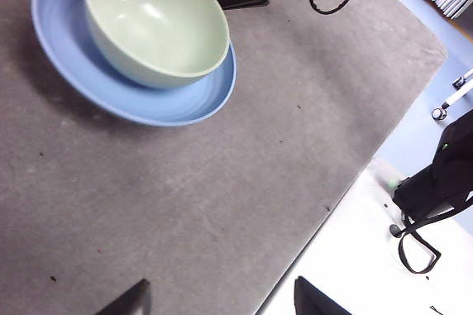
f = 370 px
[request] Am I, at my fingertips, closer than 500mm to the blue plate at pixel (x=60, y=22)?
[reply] Yep.
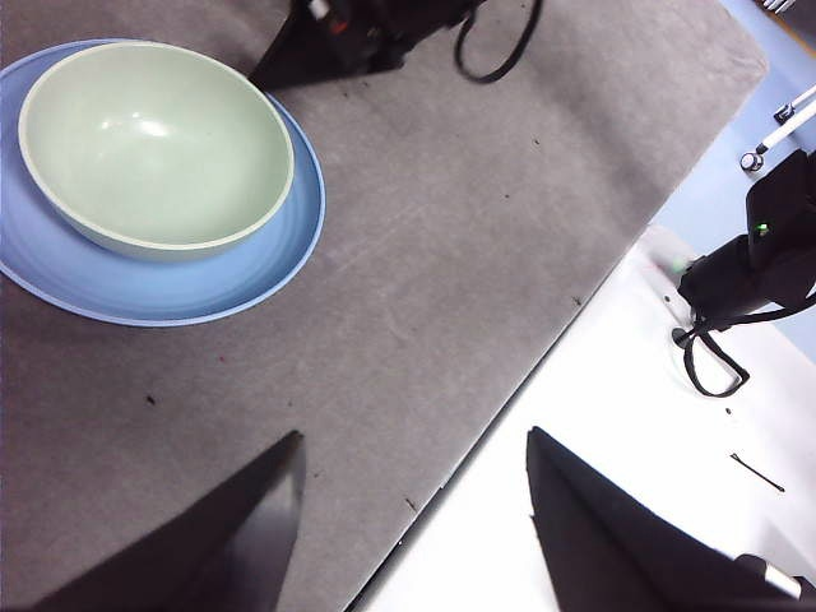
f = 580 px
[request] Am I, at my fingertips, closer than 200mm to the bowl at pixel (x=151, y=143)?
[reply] Nope.
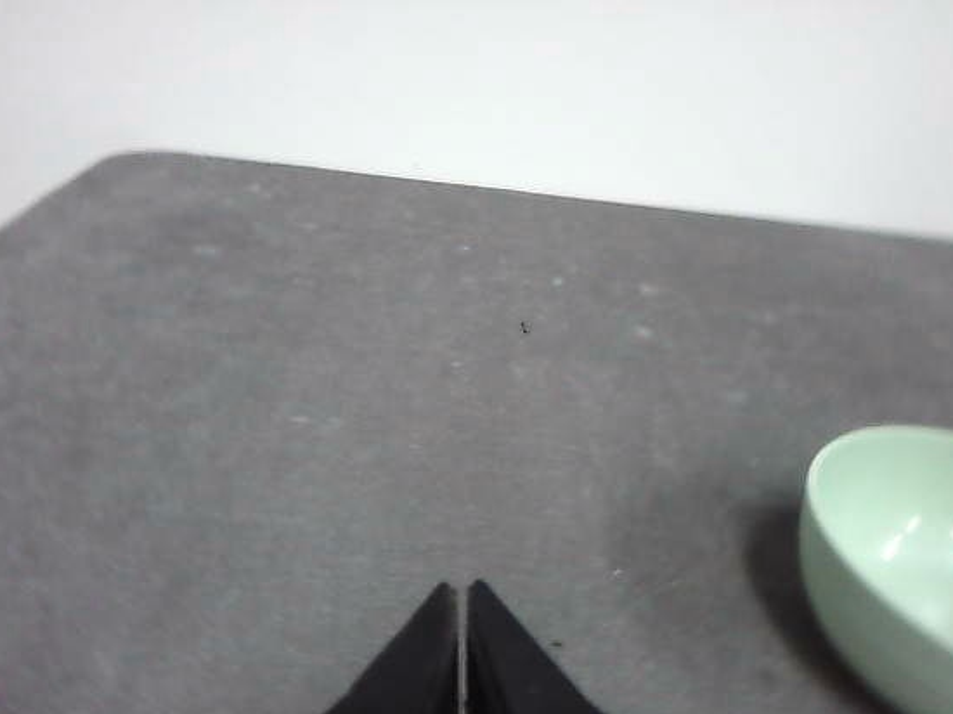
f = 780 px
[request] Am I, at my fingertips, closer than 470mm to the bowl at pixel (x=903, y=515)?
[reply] Yep.
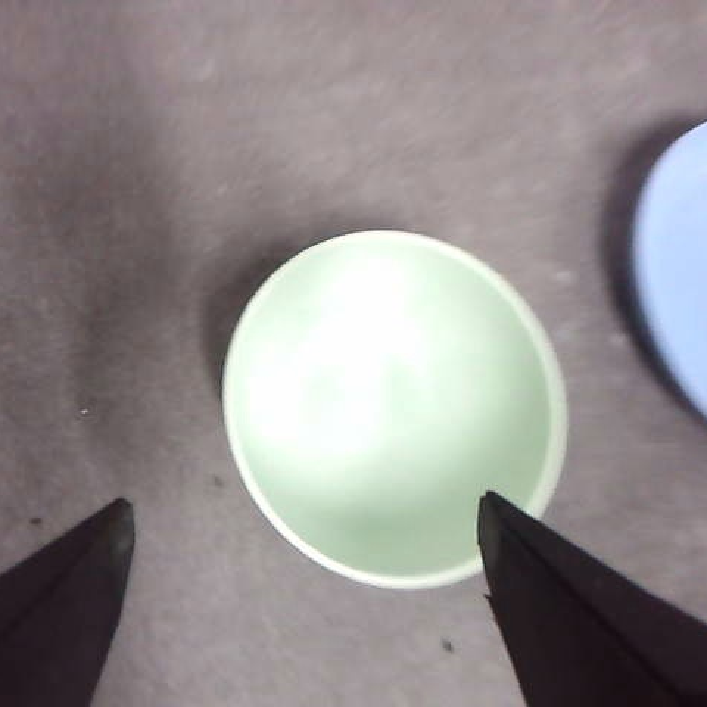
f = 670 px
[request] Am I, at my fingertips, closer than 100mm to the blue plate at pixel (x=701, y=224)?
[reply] Nope.
